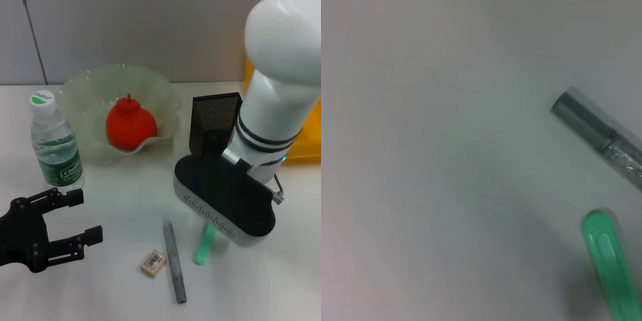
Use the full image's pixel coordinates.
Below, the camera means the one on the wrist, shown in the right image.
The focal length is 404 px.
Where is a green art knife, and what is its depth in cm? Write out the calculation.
Location: (613, 268)
Endpoints: (598, 273), (627, 263)
Apparent size = √((627 - 598)² + (273 - 263)²) = 31 px
Actual size ≈ 1.5 cm
Depth = focal length × actual size / apparent size = 404 × 1.5 / 31 = 19.5 cm
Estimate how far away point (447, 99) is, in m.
0.20
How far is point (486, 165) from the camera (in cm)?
19.9
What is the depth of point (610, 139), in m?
0.19
